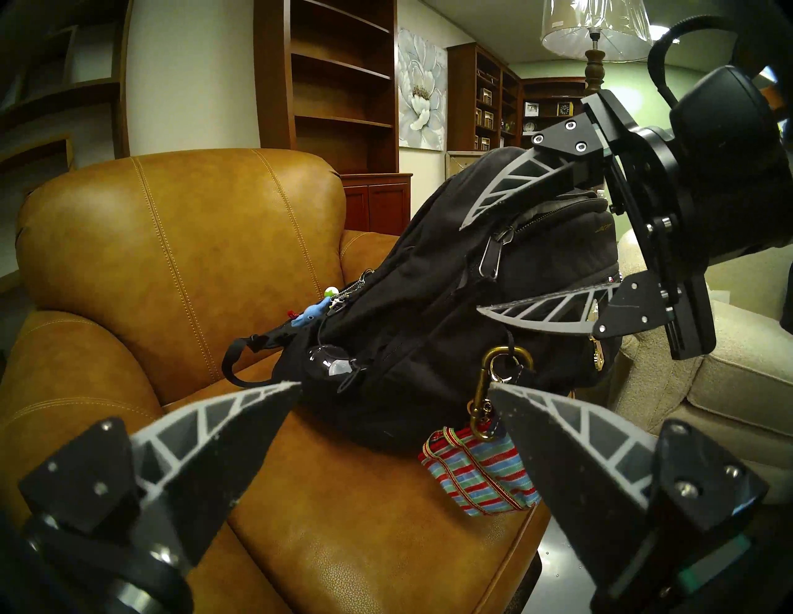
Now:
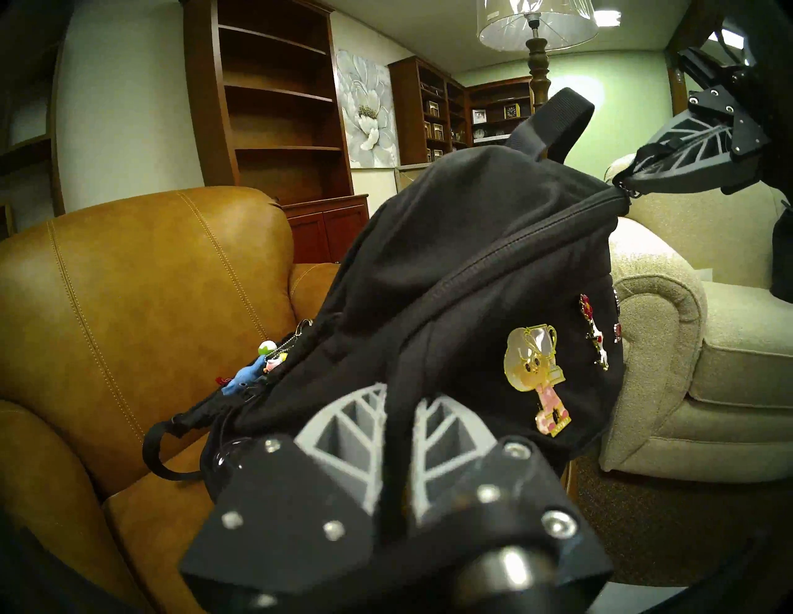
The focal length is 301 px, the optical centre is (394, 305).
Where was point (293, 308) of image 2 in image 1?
[342, 268]
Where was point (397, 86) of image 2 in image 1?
[454, 70]
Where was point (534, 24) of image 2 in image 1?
[595, 36]
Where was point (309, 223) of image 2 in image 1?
[355, 194]
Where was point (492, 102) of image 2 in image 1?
[545, 97]
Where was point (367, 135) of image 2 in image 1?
[418, 115]
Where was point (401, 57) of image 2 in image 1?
[461, 41]
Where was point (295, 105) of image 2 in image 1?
[353, 79]
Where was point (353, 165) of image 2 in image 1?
[401, 143]
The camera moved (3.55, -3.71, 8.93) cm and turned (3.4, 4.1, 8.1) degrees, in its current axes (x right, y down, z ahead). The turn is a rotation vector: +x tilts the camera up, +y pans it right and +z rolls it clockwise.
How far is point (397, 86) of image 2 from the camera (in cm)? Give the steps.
Match in image 1: (454, 70)
Lens distortion: too large to triangulate
Estimated depth: about 281.9 cm
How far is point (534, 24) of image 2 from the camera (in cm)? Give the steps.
Match in image 1: (595, 36)
Lens distortion: too large to triangulate
Estimated depth: about 73.9 cm
